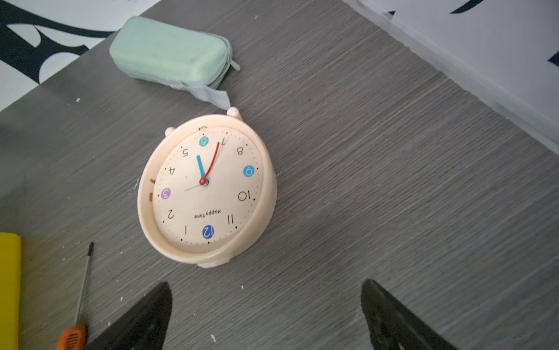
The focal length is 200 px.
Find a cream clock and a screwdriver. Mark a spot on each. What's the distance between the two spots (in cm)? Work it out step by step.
Cream clock: at (208, 188), depth ≈ 17.2 cm
Screwdriver: at (72, 337), depth ≈ 17.9 cm
Gap in the image plane ≈ 17.9 cm
Depth gap = 17.9 - 17.2 = 0.7 cm
Total distance = √(gap in the image plane² + depth gap²) = √(17.9² + 0.7²) = 17.9 cm
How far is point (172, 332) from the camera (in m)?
0.17
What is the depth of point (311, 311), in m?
0.15
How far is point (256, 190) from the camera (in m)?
0.16
